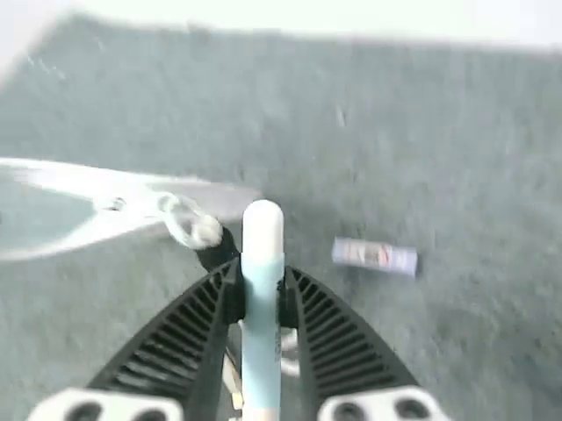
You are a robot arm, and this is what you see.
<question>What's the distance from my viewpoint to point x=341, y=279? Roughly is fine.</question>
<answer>34 cm</answer>
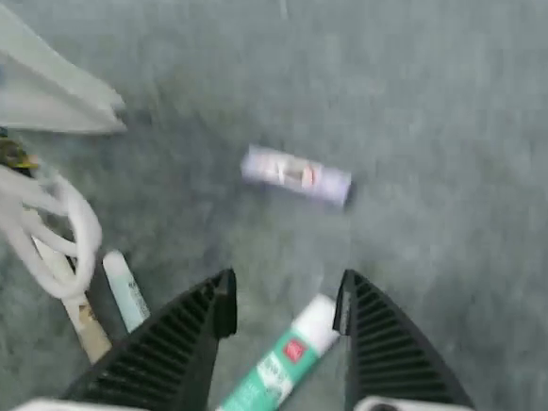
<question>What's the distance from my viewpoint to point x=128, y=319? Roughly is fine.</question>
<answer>22 cm</answer>
